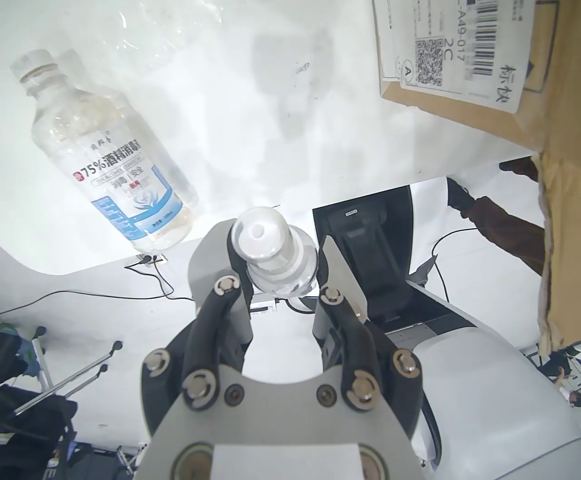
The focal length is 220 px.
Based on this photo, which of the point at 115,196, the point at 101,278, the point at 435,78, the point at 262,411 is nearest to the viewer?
the point at 262,411

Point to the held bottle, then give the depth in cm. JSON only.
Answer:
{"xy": [261, 234], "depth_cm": 9.0}

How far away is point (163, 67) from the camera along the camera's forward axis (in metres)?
0.173

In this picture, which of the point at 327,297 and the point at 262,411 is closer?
the point at 262,411

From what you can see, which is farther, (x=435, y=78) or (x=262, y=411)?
(x=435, y=78)

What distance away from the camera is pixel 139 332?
1.412 metres

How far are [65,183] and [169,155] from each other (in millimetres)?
124

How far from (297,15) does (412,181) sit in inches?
8.53

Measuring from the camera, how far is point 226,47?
0.170 meters

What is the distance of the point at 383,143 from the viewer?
237 mm

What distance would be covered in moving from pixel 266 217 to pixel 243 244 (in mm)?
15

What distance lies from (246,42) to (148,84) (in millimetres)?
92

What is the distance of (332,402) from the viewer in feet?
0.191

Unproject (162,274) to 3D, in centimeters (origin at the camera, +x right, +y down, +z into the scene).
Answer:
(-64.3, 17.4, 114.8)

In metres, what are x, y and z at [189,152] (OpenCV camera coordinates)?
(-0.096, -0.092, 0.220)

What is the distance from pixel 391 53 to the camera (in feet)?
0.545

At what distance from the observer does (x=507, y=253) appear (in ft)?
4.491

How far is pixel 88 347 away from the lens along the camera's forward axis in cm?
145.8
